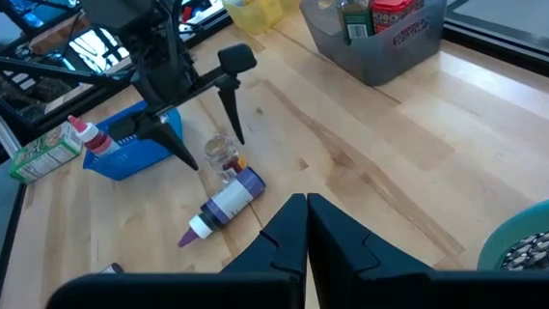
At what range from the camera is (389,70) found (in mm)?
415

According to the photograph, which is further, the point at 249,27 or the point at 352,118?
the point at 249,27

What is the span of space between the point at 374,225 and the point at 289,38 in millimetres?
436

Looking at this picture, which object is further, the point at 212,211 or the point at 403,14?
the point at 403,14

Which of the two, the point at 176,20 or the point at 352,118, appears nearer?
the point at 176,20

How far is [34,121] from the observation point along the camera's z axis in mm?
761

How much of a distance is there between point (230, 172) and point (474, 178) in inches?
10.70

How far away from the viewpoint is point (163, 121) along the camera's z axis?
0.384 meters

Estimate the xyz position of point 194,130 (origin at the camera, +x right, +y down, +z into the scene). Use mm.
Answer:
(-134, -39, 528)

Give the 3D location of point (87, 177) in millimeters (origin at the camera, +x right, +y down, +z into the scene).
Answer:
(-332, 40, 560)

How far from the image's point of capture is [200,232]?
352 millimetres

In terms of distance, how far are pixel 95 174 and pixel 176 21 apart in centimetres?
34.8

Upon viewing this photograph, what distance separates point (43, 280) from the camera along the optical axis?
0.429 meters

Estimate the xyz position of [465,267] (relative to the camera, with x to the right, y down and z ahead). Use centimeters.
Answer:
(15.9, 9.5, 25.2)

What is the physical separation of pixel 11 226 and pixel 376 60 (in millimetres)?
651

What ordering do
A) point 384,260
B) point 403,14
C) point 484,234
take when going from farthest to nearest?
point 403,14 > point 484,234 > point 384,260

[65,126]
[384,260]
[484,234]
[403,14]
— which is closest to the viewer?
[384,260]

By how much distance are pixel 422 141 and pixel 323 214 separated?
0.306 meters

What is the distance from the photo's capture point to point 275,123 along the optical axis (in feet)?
1.516

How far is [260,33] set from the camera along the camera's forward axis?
67.8 cm

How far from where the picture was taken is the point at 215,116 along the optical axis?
0.533 meters

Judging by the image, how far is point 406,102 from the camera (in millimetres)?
394

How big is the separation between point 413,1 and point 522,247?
334 mm
